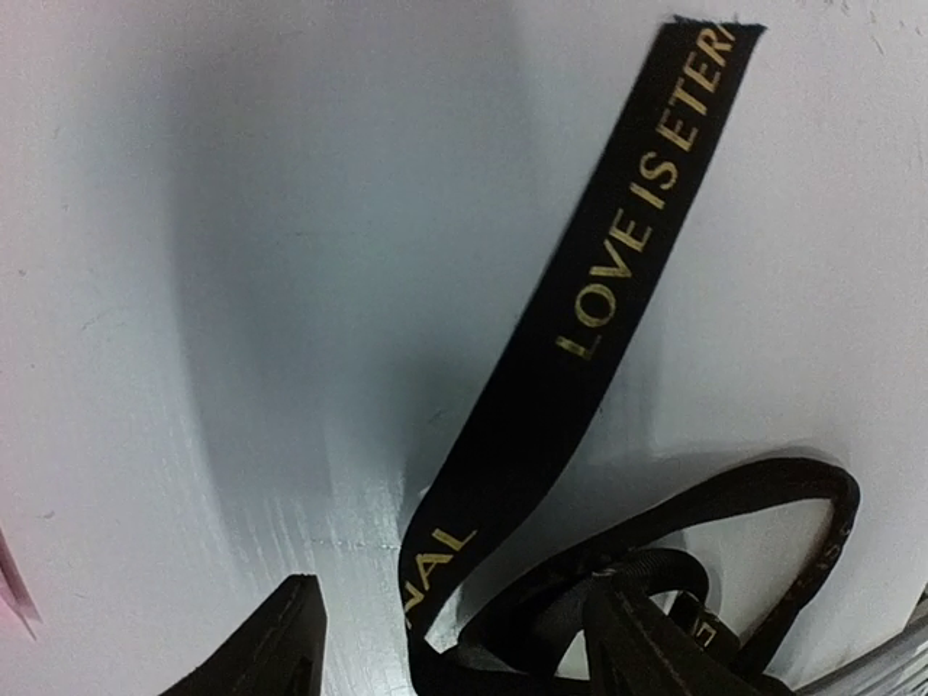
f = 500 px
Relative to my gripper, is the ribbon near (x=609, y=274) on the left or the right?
right
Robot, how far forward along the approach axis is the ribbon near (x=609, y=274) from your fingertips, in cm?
4.2
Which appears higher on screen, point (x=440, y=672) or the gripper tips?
the gripper tips
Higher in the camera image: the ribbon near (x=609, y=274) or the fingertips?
the ribbon near (x=609, y=274)
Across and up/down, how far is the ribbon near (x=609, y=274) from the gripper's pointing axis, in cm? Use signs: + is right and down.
[3.3, -5.5]
